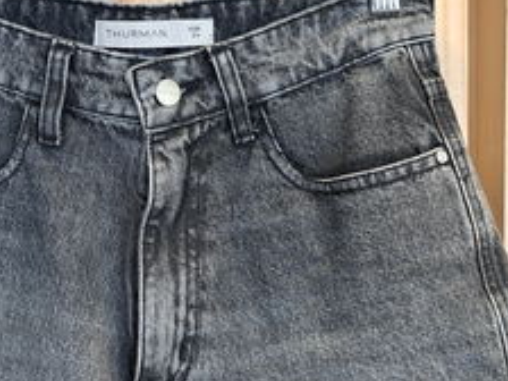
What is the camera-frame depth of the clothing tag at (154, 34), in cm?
51.2
